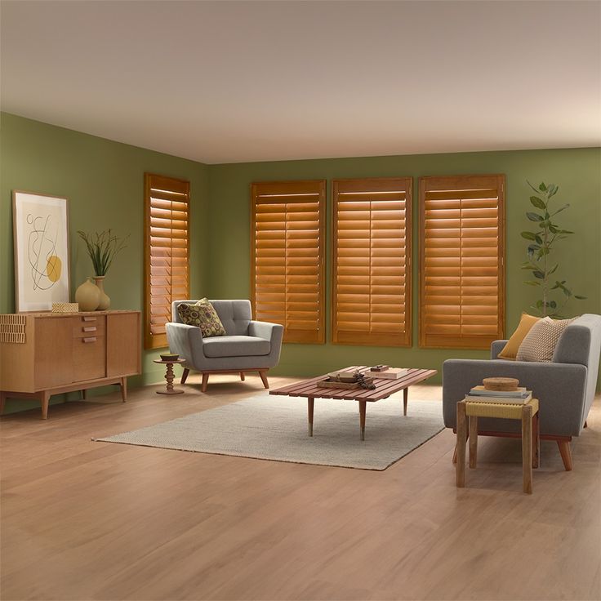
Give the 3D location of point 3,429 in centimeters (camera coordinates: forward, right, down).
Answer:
(580, -219, 95)

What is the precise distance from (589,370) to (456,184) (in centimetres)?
405

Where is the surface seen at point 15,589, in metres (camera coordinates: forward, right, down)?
(2.78, -1.00, 1.02)

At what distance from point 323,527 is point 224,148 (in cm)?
556

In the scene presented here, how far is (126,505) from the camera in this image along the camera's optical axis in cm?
379

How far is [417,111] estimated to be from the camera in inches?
253

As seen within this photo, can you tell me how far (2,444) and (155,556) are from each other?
8.51 feet

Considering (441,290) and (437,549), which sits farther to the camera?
(441,290)

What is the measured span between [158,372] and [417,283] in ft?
9.74

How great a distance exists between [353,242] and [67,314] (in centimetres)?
360

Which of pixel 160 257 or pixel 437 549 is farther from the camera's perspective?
pixel 160 257

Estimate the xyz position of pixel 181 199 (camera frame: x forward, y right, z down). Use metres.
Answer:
(8.88, -1.34, -1.14)

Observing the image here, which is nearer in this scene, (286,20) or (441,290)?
(286,20)

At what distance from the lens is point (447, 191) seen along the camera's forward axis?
27.9 feet

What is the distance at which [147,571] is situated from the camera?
2939 mm

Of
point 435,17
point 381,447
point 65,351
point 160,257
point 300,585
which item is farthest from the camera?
point 160,257

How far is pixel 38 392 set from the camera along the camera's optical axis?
20.0 ft

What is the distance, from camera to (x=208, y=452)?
495 centimetres

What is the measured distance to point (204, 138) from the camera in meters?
7.71

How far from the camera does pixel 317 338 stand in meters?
9.01

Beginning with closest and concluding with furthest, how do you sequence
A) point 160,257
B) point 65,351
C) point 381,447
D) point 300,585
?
1. point 300,585
2. point 381,447
3. point 65,351
4. point 160,257

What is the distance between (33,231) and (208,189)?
3137mm

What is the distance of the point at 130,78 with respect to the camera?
5363 millimetres
